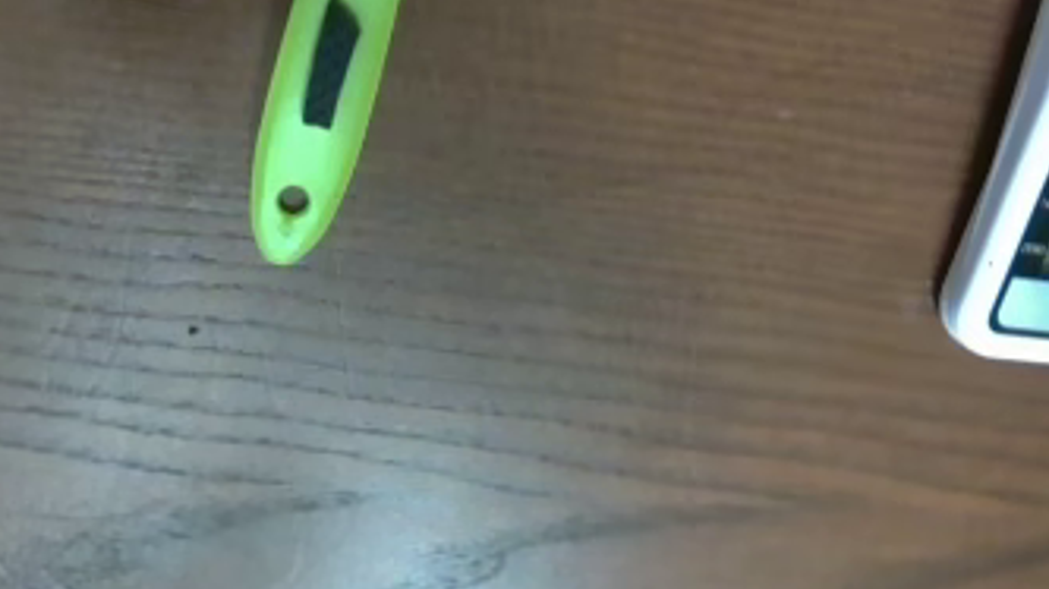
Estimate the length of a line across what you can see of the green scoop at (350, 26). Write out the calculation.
Actual span ≈ 1.9 cm
Endpoints: (294, 12), (389, 36)
Span in the image = √((389 − 294)² + (36 − 12)²) = 98 px
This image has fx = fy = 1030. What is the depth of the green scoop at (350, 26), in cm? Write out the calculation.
Distance from the camera = focal length × actual span / span in the image = 1030 × 1.9 / 98 = 20.0 cm
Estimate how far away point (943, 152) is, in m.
0.235
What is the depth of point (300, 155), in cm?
20.9
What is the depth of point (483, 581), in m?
0.259
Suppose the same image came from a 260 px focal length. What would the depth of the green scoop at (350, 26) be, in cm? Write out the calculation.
Distance from the camera = focal length × actual span / span in the image = 260 × 1.9 / 98 = 5.0 cm
